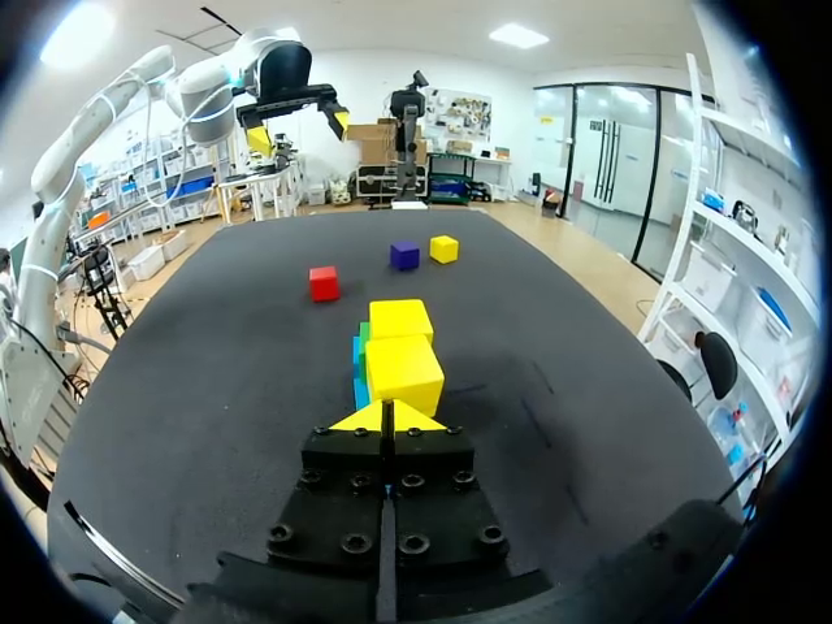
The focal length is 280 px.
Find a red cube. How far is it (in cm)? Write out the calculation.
Position in the image: (325, 276)
Endpoints: (322, 268), (325, 300)
Apparent size = sqrt((325 - 322)^2 + (300 - 268)^2) = 32 px
Actual size: about 3.8 cm
Distance = focal length * actual size / apparent size = 280 * 3.8 / 32 = 33.2 cm
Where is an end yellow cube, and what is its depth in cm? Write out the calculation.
Position in the image: (399, 317)
Endpoints: (369, 321), (429, 321)
Apparent size = 429 - 369 = 60 px
Actual size: about 3.1 cm
Distance = focal length * actual size / apparent size = 280 * 3.1 / 60 = 14.5 cm
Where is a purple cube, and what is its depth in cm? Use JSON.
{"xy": [403, 252], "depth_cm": 36.6}
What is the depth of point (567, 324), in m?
0.28
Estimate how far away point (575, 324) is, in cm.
28.0
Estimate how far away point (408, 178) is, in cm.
237.8
